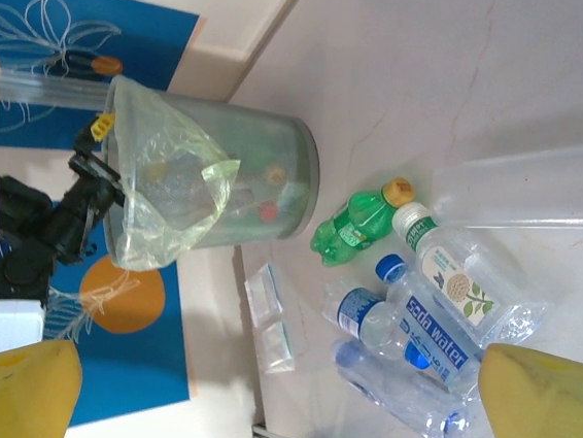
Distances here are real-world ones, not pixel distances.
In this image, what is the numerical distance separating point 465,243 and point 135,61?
2.354 ft

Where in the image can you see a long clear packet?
(523, 192)

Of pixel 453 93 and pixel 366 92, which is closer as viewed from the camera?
pixel 453 93

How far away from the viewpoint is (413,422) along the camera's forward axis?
16.17 inches

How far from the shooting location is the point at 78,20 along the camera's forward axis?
0.668 meters

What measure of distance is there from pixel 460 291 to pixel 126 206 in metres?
0.355

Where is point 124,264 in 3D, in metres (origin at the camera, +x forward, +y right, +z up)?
(0.497, -0.210, -0.057)

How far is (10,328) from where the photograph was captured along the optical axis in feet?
1.407

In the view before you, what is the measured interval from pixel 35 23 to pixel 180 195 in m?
0.455

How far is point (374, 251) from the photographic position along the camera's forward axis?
0.515m

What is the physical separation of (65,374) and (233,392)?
820 mm

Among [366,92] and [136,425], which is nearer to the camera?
[366,92]

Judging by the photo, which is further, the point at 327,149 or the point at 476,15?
the point at 327,149

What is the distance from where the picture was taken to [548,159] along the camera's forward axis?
0.293m

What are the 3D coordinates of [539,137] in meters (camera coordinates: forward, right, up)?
(0.348, 0.209, 0.069)

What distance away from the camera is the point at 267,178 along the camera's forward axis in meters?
0.570

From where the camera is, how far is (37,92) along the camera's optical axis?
77.7cm

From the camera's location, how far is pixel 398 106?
483mm

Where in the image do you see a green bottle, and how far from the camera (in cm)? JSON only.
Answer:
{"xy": [358, 223], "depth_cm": 46.1}
